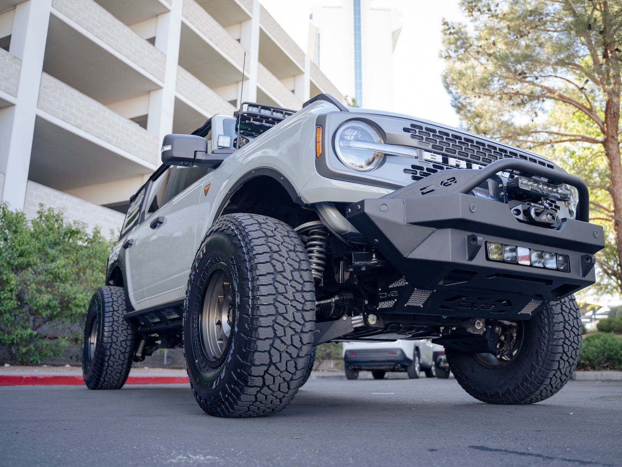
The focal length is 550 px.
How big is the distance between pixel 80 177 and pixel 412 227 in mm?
18319

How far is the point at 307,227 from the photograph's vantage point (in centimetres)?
298

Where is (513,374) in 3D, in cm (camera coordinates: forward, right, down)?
(366, 137, 95)

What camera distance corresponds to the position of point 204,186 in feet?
13.0

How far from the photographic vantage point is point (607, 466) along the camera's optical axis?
1.53m

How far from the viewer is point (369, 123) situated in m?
2.81

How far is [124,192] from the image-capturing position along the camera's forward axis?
18388 millimetres

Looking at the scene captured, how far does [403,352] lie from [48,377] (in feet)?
23.2

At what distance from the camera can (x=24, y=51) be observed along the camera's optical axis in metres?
14.0

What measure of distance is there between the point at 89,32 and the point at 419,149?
1538cm

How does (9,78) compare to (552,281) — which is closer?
(552,281)

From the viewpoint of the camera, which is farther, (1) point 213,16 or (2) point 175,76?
(1) point 213,16

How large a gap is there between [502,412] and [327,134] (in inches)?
75.8

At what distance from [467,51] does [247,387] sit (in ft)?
45.1

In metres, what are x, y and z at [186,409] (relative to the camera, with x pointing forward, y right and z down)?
(3.35, -0.75, 1.07)

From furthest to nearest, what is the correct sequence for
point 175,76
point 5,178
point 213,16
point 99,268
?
1. point 213,16
2. point 175,76
3. point 5,178
4. point 99,268

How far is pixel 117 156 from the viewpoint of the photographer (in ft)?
54.3

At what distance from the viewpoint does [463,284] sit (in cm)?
264

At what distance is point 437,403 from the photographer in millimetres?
4206

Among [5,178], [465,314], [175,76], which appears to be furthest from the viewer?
[175,76]

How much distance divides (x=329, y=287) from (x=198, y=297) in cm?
75

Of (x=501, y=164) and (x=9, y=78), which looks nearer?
(x=501, y=164)

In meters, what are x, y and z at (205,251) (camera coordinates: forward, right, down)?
(3.11, -0.60, 0.10)
